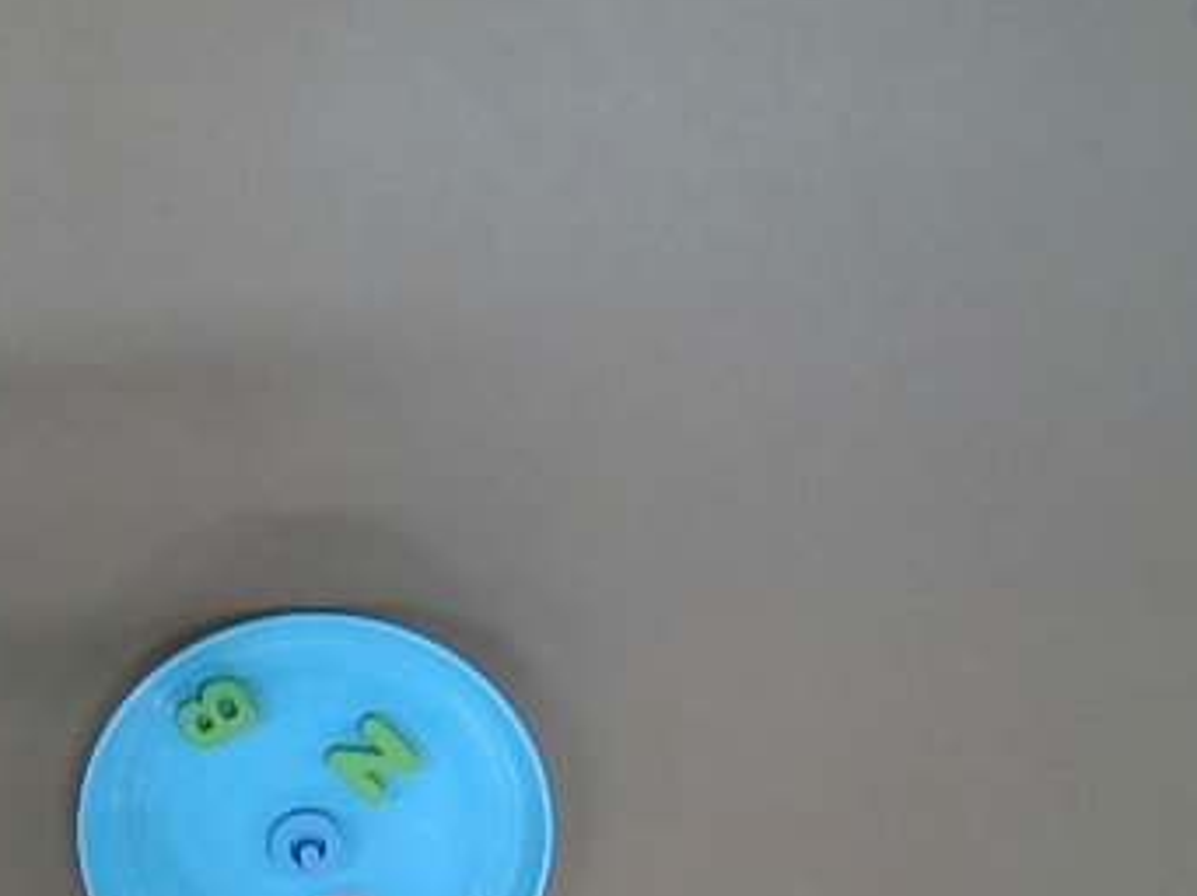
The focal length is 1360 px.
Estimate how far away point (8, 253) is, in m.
0.523
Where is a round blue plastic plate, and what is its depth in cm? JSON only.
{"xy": [313, 824], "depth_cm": 57.8}
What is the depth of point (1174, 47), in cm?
51.9
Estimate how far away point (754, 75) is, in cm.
51.6
